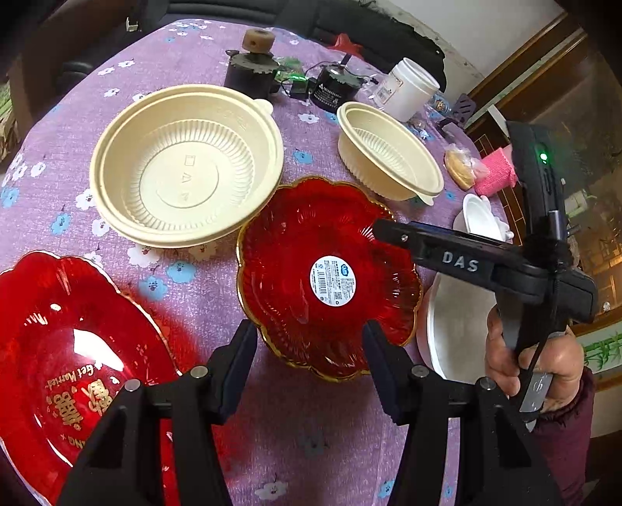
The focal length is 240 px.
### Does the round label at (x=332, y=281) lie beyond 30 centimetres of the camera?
Nope.

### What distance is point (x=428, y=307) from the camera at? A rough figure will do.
18 centimetres.

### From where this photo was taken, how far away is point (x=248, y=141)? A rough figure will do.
18 centimetres.

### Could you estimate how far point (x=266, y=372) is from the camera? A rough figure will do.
16 centimetres.

